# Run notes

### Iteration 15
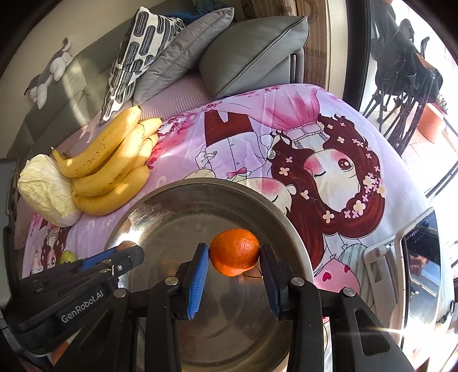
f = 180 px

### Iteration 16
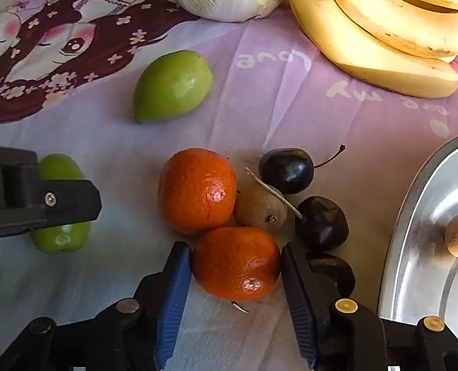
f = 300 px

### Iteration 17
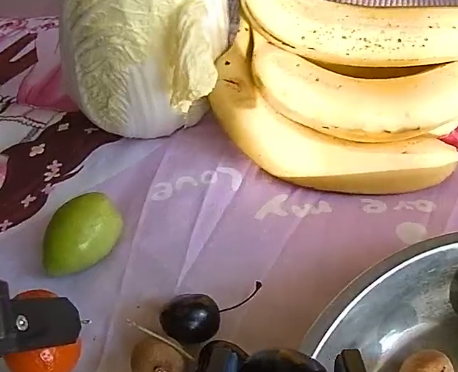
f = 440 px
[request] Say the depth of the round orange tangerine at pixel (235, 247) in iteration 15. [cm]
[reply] 11 cm, roughly.
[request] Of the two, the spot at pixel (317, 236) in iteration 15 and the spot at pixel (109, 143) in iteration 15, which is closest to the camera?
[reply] The spot at pixel (317, 236) in iteration 15 is the nearer one.

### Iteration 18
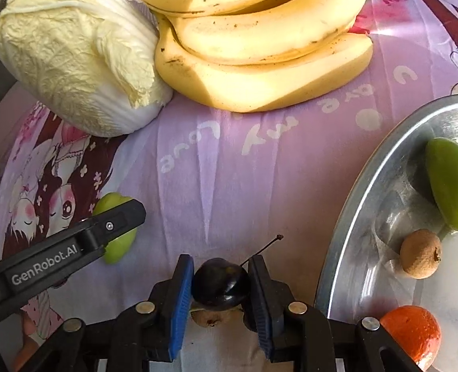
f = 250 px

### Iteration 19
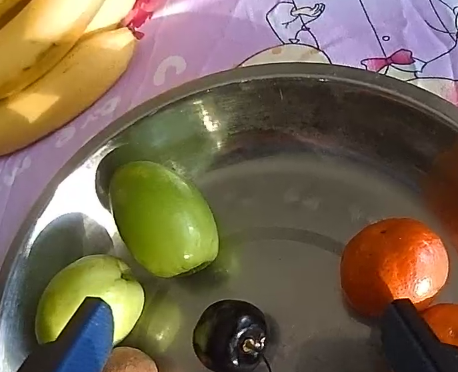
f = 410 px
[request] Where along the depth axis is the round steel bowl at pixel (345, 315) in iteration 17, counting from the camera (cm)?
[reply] Estimated at 17 cm.
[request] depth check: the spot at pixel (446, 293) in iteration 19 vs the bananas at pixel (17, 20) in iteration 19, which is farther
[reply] Probably the bananas at pixel (17, 20) in iteration 19.
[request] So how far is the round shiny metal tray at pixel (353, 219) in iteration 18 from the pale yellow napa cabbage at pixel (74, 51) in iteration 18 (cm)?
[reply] About 18 cm apart.
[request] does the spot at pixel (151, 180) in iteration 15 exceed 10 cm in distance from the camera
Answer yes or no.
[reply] Yes
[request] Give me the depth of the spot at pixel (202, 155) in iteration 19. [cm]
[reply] About 18 cm.
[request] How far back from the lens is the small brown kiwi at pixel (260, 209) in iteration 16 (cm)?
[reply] Around 13 cm.
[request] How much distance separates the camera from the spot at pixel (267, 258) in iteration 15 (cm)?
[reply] Estimated at 10 cm.
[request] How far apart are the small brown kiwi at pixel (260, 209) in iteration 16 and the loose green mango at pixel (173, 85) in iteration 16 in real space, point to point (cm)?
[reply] approx 8 cm
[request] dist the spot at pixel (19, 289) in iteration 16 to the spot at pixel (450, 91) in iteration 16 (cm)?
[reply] Around 34 cm, point to point.
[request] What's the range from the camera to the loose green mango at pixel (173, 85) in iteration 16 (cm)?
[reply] Approximately 16 cm.
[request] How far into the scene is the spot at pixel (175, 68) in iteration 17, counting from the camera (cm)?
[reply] It's roughly 23 cm from the lens.
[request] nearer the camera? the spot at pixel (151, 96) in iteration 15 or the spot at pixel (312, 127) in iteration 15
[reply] Looks like the spot at pixel (312, 127) in iteration 15.
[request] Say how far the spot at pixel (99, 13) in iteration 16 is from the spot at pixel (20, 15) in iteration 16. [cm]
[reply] About 11 cm apart.
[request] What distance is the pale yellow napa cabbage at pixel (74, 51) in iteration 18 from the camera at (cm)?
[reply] It's roughly 11 cm from the lens.
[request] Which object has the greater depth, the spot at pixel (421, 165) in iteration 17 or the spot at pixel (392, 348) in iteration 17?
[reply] I think the spot at pixel (421, 165) in iteration 17.
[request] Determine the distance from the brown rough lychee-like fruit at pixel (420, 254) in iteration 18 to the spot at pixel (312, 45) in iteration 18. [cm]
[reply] approx 14 cm
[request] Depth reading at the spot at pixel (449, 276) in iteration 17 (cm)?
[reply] Close to 20 cm.
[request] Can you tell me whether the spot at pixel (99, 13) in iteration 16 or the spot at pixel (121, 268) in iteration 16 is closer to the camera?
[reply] The spot at pixel (121, 268) in iteration 16 is the nearer one.
